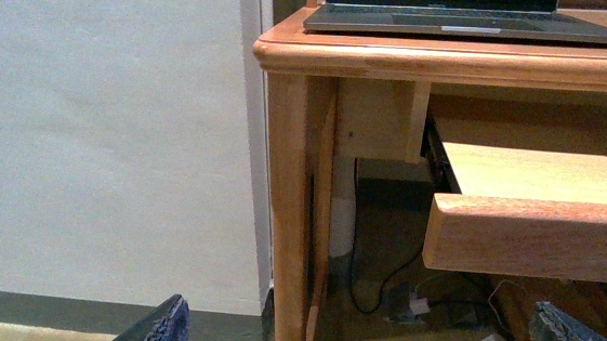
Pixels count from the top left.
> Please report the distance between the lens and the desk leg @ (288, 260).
49.7 centimeters
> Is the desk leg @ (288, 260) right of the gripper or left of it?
left
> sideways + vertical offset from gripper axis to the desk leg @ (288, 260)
left: 4.6 centimeters and down: 21.6 centimeters
